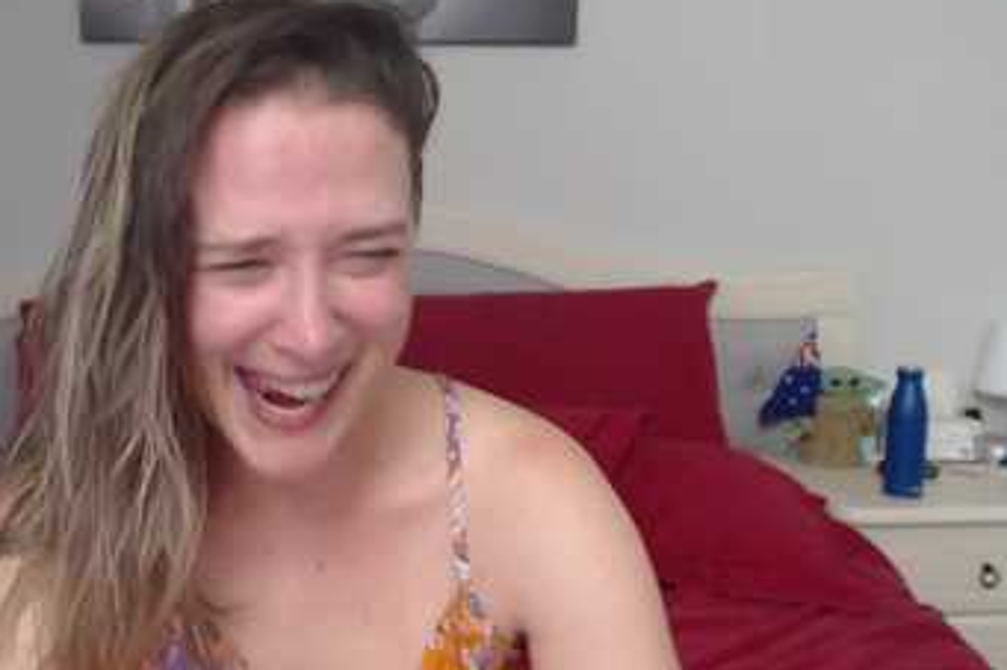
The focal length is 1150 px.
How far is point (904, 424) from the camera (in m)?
2.246
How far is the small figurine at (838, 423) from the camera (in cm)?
243.2
